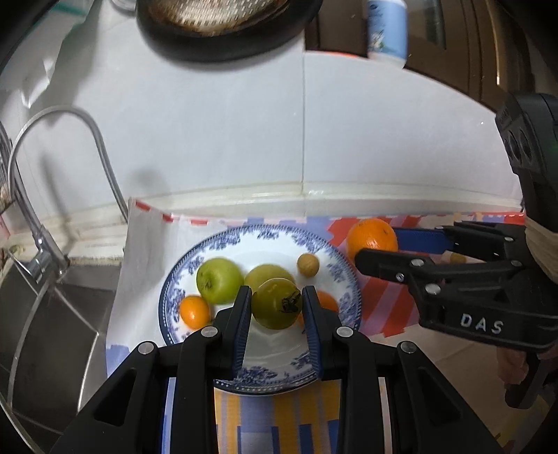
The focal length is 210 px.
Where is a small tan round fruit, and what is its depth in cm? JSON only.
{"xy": [308, 265], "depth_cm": 23.6}
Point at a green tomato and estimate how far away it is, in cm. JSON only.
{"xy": [277, 303], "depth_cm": 10.9}
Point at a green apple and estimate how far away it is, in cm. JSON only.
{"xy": [219, 285], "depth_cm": 19.6}
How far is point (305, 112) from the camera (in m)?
0.239
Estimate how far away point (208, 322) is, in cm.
18.8
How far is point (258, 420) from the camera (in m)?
0.128
